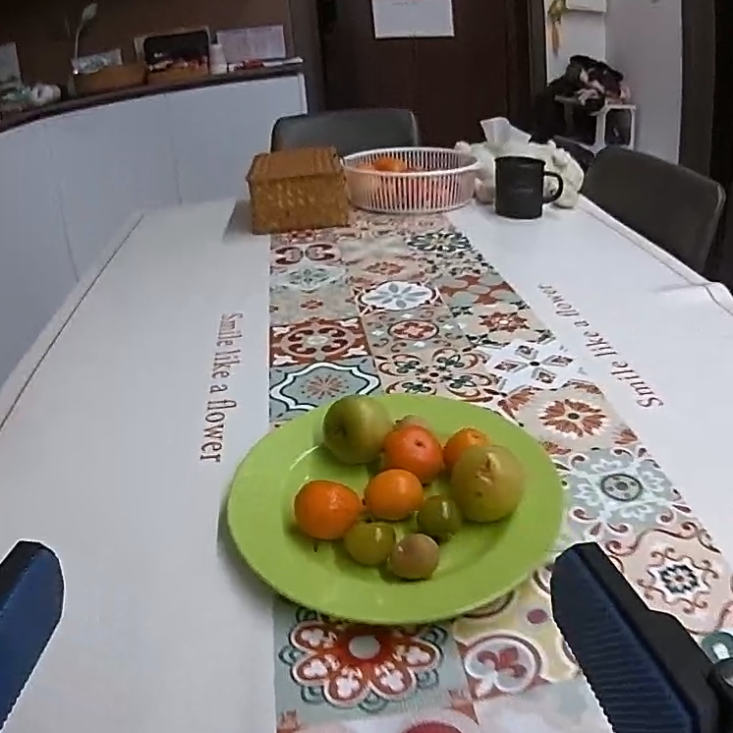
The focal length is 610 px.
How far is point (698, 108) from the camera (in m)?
1.519
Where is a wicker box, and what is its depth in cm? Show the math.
Location: (294, 186)
Edges: (249, 194), (345, 184)
Span in pixels = sqrt((345 - 249)**2 + (194 - 184)**2) = 97 px
Real span ~ 15.3 cm
Distance = focal length * real span / span in pixels = 610 * 15.3 / 97 = 96.2 cm
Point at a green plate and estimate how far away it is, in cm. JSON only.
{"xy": [485, 562], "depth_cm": 32.9}
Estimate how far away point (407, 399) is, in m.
0.471
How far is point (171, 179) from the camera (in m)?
1.930
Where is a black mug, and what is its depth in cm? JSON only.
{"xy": [518, 177], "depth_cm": 90.5}
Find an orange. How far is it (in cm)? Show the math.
Location: (326, 509)
Edges: (294, 510), (361, 510)
Span in pixels = 361 - 294 = 67 px
Real span ~ 4.0 cm
Distance = focal length * real span / span in pixels = 610 * 4.0 / 67 = 36.4 cm
